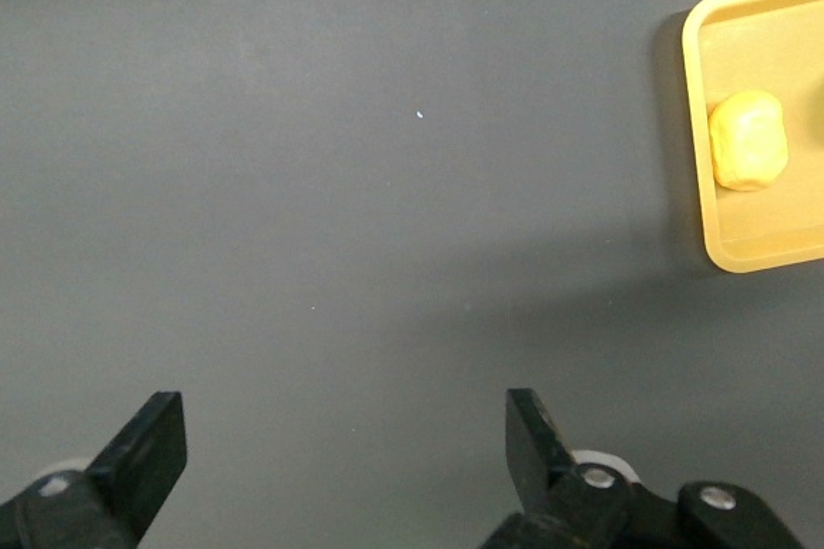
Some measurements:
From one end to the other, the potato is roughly ninety millimetres.
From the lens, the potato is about four hundred eighty-four millimetres away.
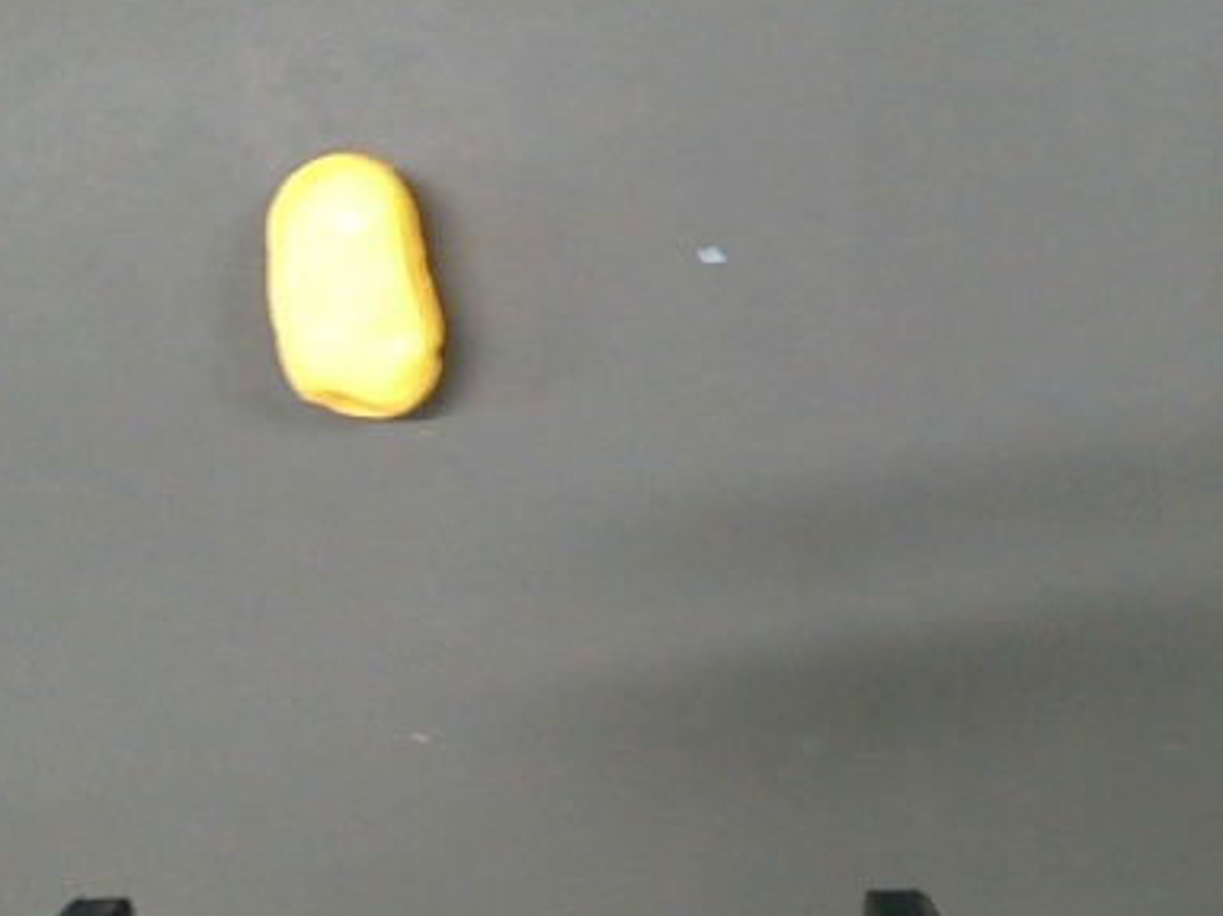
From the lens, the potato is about four hundred twenty-five millimetres away.
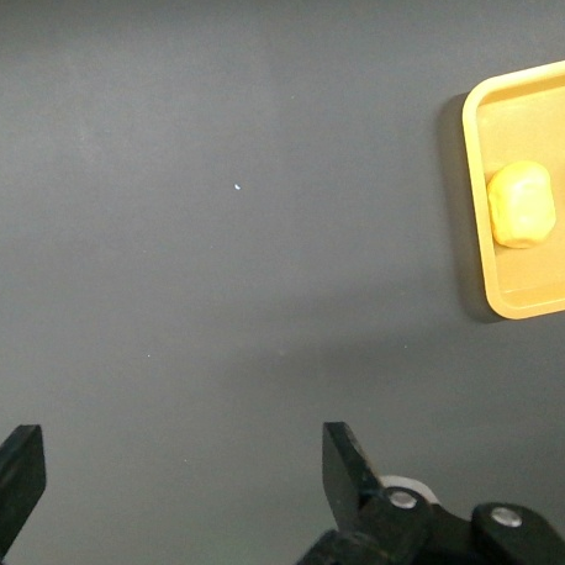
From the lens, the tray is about five hundred forty-one millimetres away.
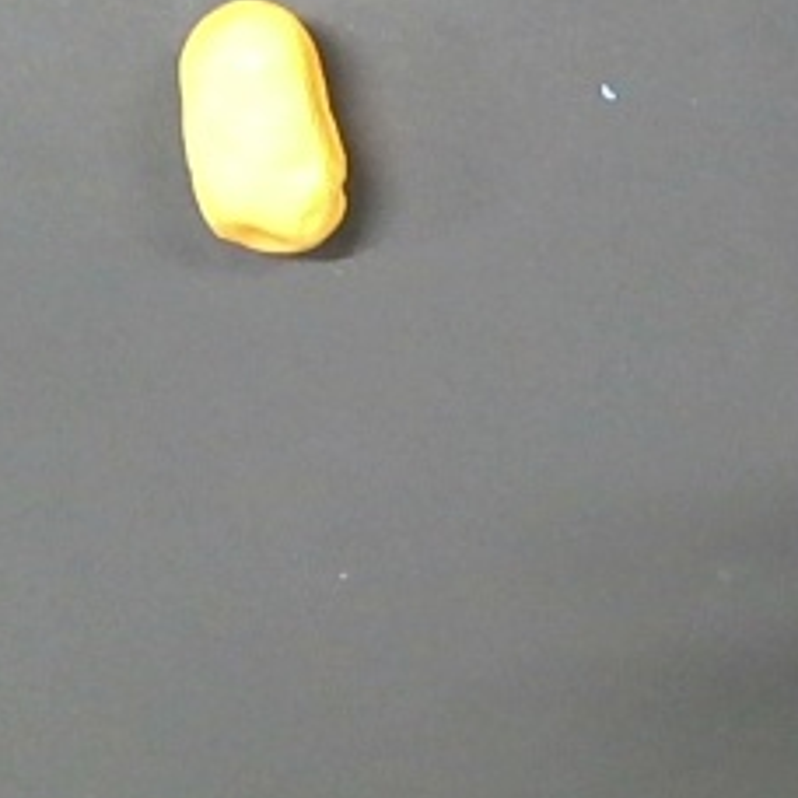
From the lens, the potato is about four hundred eighty-nine millimetres away.
